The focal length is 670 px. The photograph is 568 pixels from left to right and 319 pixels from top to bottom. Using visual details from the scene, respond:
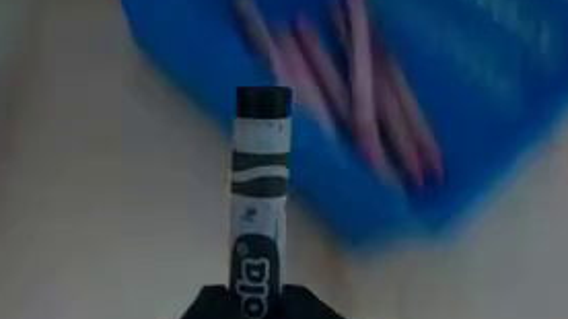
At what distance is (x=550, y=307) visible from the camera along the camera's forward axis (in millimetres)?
246

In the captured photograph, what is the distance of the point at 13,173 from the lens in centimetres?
22.7

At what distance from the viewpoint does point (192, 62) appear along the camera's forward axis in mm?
226

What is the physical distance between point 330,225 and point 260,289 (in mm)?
138

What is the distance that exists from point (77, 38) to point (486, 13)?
0.513 ft

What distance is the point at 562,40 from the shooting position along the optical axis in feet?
0.812

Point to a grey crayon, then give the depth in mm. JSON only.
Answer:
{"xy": [262, 204], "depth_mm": 97}

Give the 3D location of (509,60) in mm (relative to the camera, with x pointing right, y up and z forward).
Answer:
(83, 36, 265)

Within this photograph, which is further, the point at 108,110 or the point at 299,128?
the point at 108,110

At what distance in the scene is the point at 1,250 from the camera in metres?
0.212

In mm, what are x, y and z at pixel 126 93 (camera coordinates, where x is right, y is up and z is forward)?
(-61, 25, 253)

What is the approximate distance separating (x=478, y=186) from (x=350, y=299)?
0.063 m

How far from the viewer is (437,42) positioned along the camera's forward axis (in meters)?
0.282

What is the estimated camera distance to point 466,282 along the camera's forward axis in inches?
9.61

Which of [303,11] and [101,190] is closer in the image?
[101,190]

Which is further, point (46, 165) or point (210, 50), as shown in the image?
point (46, 165)

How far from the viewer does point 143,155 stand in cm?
24.1

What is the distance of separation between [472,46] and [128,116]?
0.135 m
